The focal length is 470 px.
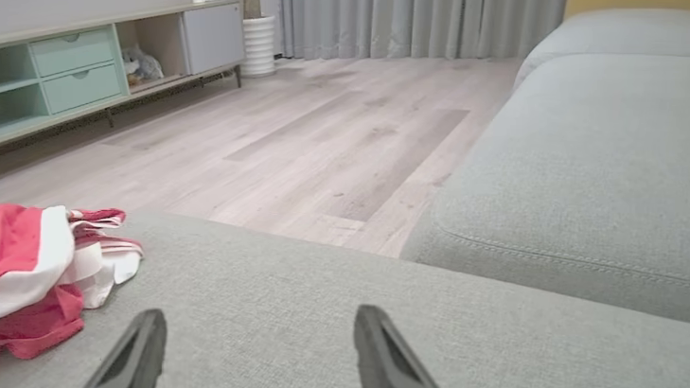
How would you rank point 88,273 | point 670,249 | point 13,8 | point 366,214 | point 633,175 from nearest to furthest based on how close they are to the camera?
point 88,273 < point 670,249 < point 633,175 < point 366,214 < point 13,8

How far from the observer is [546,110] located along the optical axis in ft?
2.934

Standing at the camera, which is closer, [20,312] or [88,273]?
[20,312]

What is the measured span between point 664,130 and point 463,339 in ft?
1.914

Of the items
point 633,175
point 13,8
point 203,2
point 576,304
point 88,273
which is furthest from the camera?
point 203,2

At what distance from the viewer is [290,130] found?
2.199 metres

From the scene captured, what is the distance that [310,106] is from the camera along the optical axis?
8.484 feet

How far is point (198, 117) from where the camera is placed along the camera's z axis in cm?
248.6

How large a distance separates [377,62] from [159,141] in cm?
196.8

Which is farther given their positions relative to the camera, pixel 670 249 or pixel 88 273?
pixel 670 249

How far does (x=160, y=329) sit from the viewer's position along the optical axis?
95 mm

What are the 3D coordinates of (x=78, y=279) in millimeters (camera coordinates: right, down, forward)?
(-208, 64, 332)

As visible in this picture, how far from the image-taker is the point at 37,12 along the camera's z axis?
7.011 feet

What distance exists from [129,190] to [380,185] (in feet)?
2.845

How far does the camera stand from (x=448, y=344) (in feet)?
0.993

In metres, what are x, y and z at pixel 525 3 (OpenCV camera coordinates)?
(1.094, -1.160, 3.415)

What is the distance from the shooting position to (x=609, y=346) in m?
0.313

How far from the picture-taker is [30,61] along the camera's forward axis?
182.7 cm

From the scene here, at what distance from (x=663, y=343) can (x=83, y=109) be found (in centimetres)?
228.7

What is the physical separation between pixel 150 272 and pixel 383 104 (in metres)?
2.231

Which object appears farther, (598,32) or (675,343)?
(598,32)

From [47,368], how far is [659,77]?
117.1 centimetres

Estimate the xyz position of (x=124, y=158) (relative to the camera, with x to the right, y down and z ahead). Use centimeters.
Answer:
(-92.8, -16.3, 191.1)
